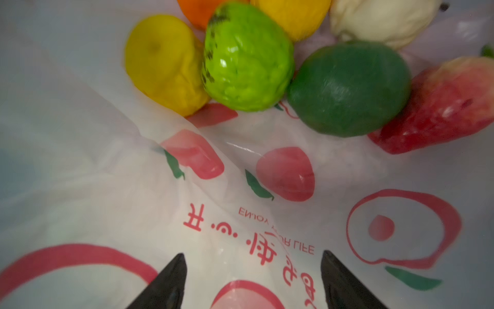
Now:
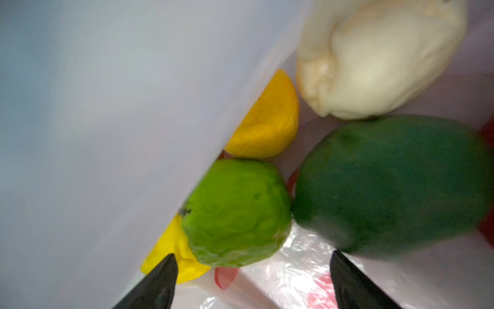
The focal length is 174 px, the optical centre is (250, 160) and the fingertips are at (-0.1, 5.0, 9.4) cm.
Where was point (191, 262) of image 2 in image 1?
[185, 81]
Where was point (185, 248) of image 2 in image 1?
[188, 64]
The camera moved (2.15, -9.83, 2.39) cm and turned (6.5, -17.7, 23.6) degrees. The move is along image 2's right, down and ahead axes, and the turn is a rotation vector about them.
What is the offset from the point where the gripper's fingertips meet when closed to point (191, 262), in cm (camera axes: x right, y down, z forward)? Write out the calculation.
Same point in image 1: (185, 81)
Lens distortion: small, but non-square pixels can throw off triangulation
Depth by eye ~ 13.0 cm
Right of the camera ~ -4.5 cm
Down from the camera ~ 7.1 cm
Offset = (right, down, depth) - fingertips = (-4.5, 7.1, 13.0) - (-0.1, 5.0, 9.4) = (-4.4, 2.1, 3.6) cm
Would closing now pinch that exact spot? no
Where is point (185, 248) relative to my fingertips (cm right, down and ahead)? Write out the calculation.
Same point in image 1: (188, 64)
Lens distortion: small
Corrected for the turn = (188, 64) rotated by (-6.5, 17.7, -23.6) degrees = (219, 113)
Disparity in y = 113 - 248 = -135 px
Pixels from centre = 113 - 160 = -47 px
Depth = (focal length * move down - pixels from centre * move ahead) / disparity = (174 * (-9.83) - (-47) * 2.39) / (-135) = (-1710.42 - (-112.33)) / (-135) = -1598.09 / (-135) = 11.8 cm
Right of the camera ~ -4.5 cm
Down from the camera ~ 5.6 cm
Offset = (right, down, depth) - fingertips = (-4.5, 5.6, 11.8) - (-0.1, 5.0, 9.4) = (-4.4, 0.6, 2.4) cm
Would closing now pinch that exact spot? no
